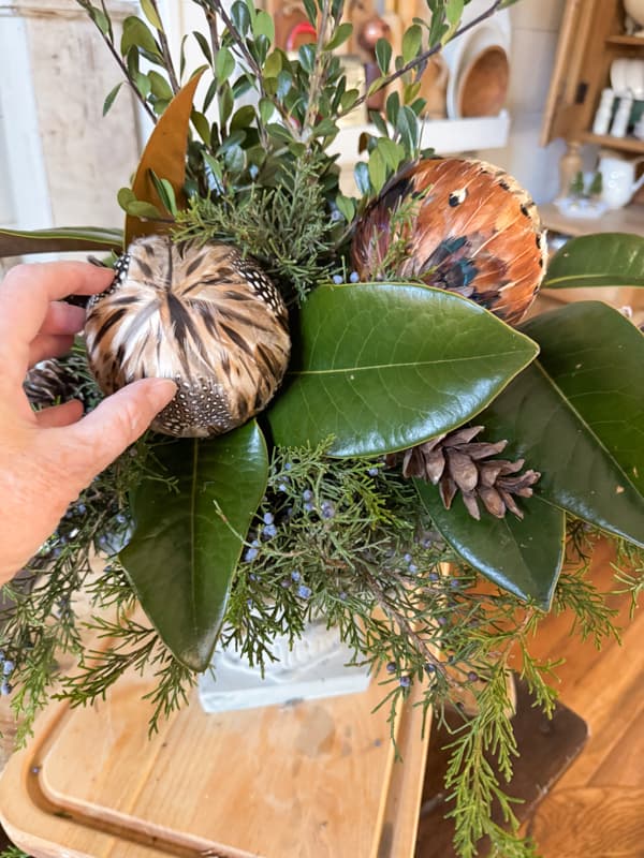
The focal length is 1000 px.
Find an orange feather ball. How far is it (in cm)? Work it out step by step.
Location: (456, 235)
Endpoints: (366, 209), (544, 259)
Size in pixels = √((544 - 366)² + (259 - 209)²) = 185 px
True size ≈ 9.7 cm
Depth = focal length × true size / size in pixels = 1000 × 9.7 / 185 = 52.4 cm
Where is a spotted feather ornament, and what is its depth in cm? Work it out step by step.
Location: (190, 333)
Endpoints: (115, 277), (274, 393)
Size in pixels = √((274 - 115)² + (393 - 277)²) = 197 px
True size ≈ 10.0 cm
Depth = focal length × true size / size in pixels = 1000 × 10.0 / 197 = 50.8 cm
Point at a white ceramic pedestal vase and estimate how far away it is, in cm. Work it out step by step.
Location: (284, 674)
Endpoints: (199, 691), (366, 667)
Size in pixels = √((366 - 199)² + (691 - 667)²) = 169 px
True size ≈ 12.0 cm
Depth = focal length × true size / size in pixels = 1000 × 12.0 / 169 = 71.0 cm
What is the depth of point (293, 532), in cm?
55.6
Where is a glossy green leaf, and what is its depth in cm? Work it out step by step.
Location: (391, 367)
Endpoints: (271, 408), (526, 337)
Size in pixels = √((526 - 271)² + (408 - 337)²) = 265 px
True size ≈ 13.3 cm
Depth = focal length × true size / size in pixels = 1000 × 13.3 / 265 = 50.2 cm
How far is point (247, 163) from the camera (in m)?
0.57
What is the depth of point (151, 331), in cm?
49.8
